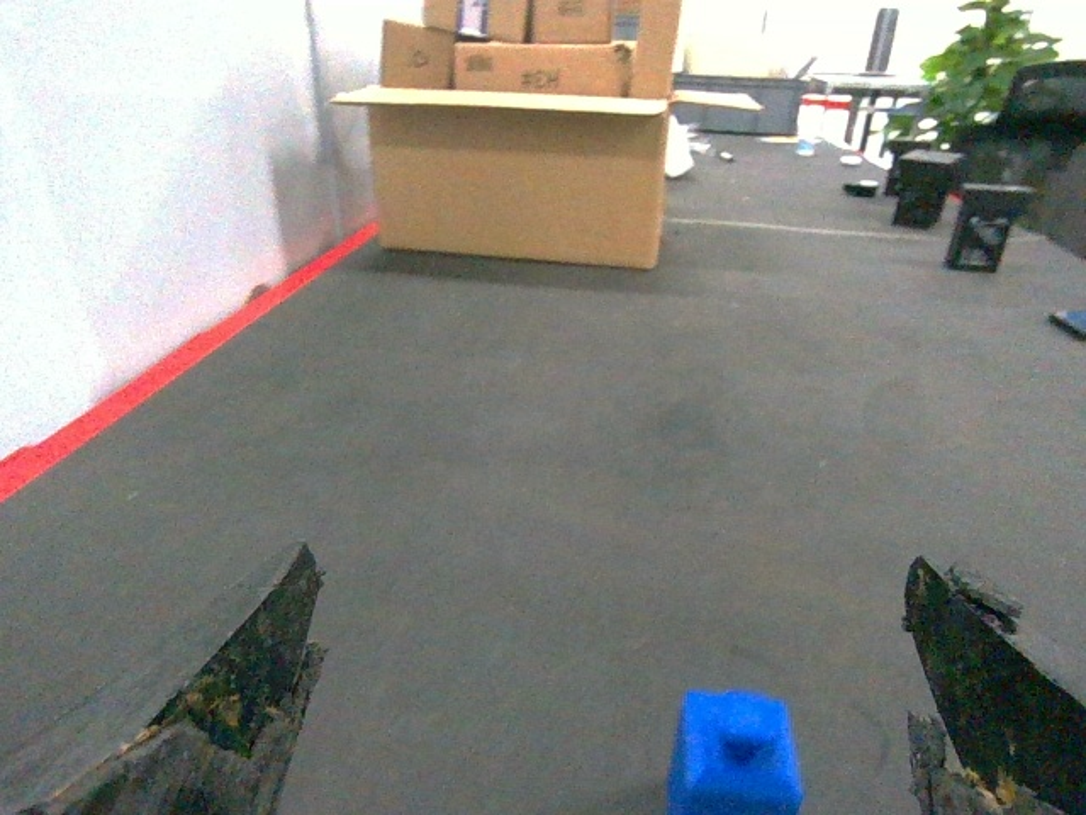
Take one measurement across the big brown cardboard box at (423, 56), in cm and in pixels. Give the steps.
Real span ≈ 11.4 cm
Edge pixels: (381, 53), (452, 59)
Span in the image = √((452 − 381)² + (59 − 53)²) = 71 px
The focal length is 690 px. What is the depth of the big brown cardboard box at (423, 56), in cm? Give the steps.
Depth = focal length × real span ÷ span in the image = 690 × 11.4 ÷ 71 = 110.8 cm
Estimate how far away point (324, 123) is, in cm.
111.2
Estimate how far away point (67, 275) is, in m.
0.65
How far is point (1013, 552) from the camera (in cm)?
50.7
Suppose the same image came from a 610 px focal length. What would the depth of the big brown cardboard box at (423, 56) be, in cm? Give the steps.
Depth = focal length × real span ÷ span in the image = 610 × 11.4 ÷ 71 = 97.9 cm
